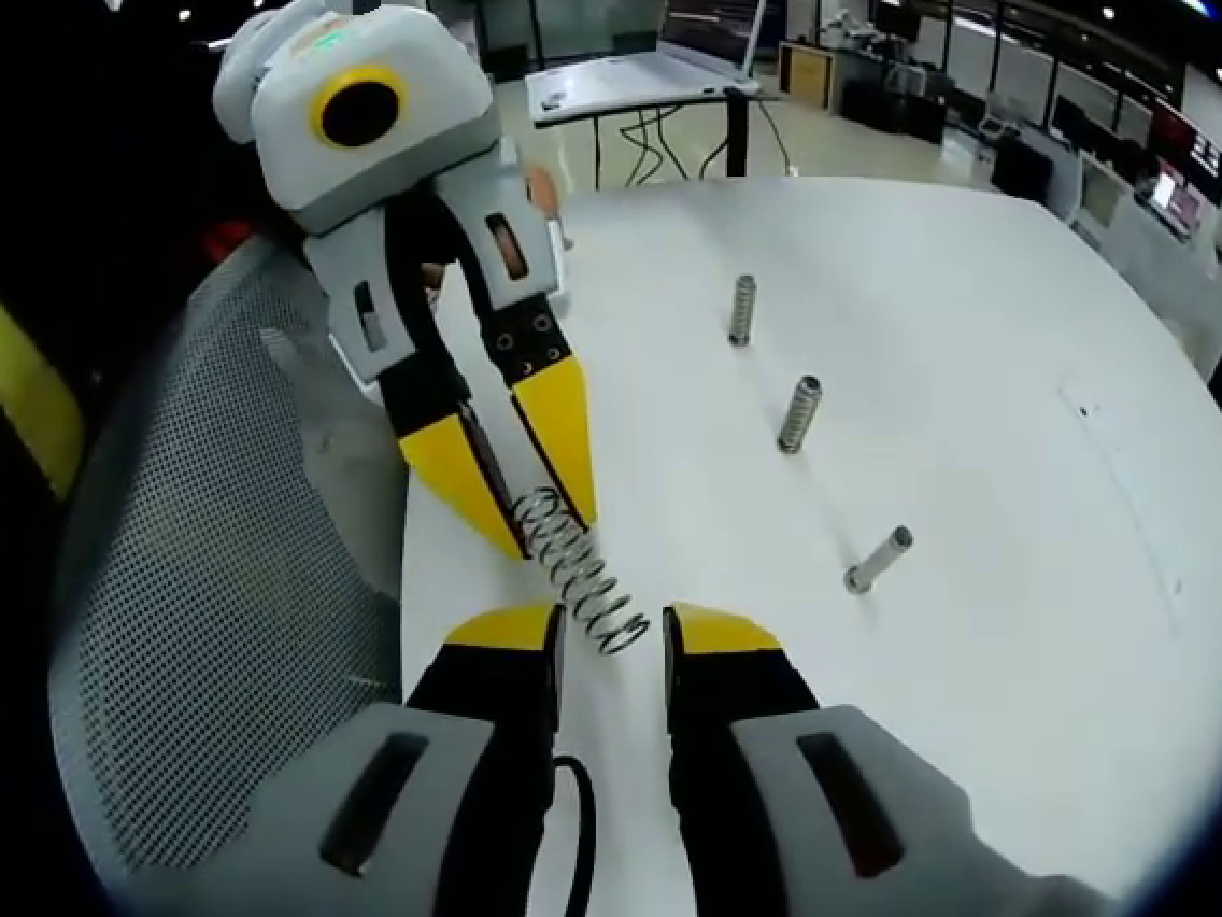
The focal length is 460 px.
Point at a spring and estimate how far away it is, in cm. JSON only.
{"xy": [556, 539], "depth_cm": 12.7}
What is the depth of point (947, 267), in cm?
40.1
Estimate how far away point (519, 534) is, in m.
0.129
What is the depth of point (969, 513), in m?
0.222
